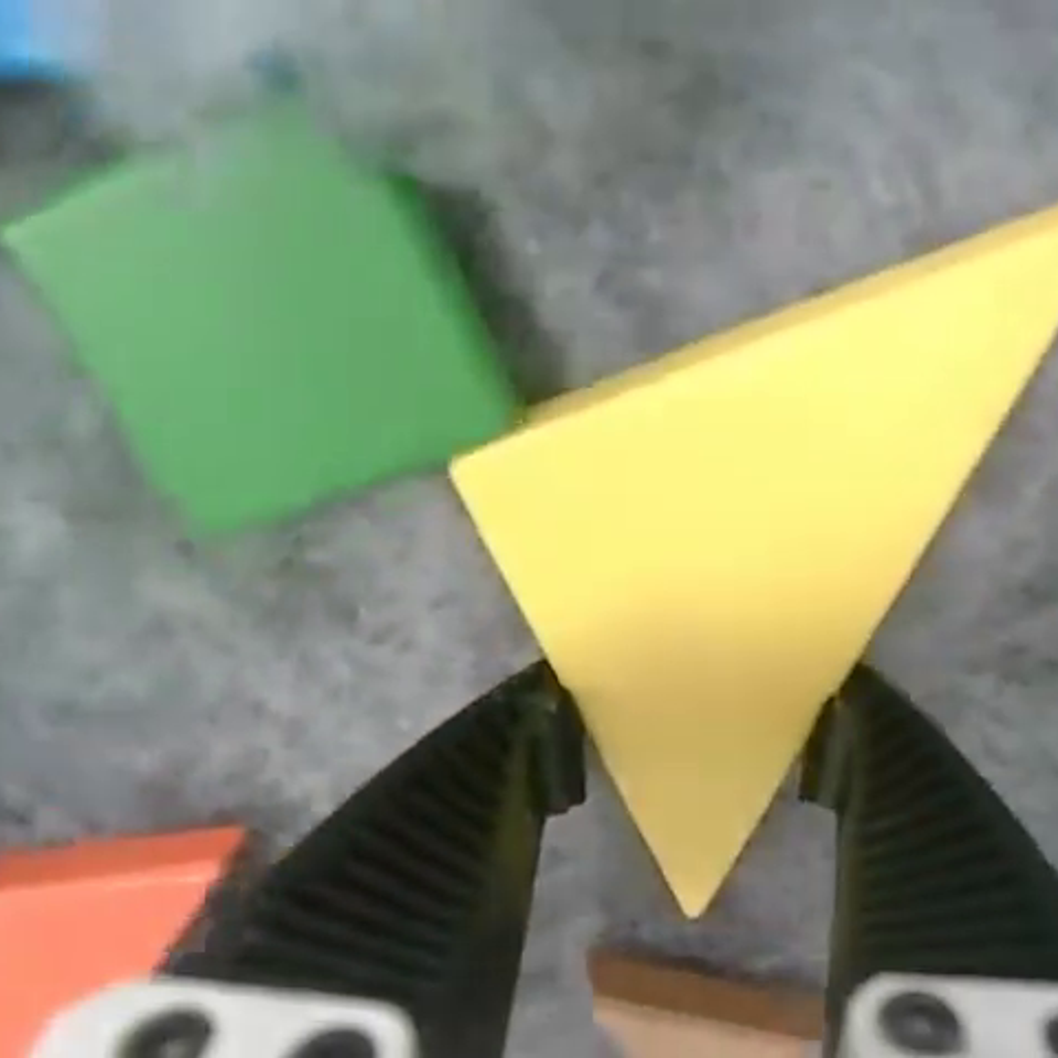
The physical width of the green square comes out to 0.035 m.
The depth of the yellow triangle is 0.103 m.
